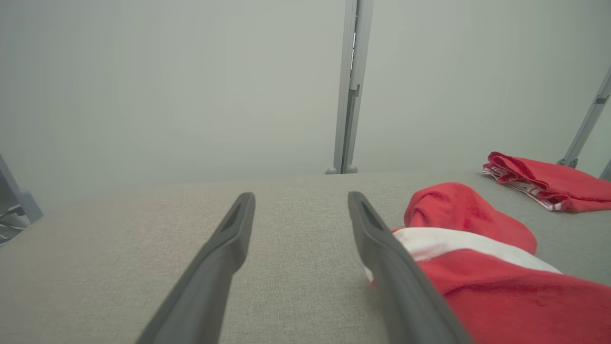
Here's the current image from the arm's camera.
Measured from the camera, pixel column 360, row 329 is 19 centimetres away.
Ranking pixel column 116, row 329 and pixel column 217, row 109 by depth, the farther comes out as pixel column 217, row 109.
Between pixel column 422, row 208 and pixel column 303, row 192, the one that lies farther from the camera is pixel column 303, row 192.
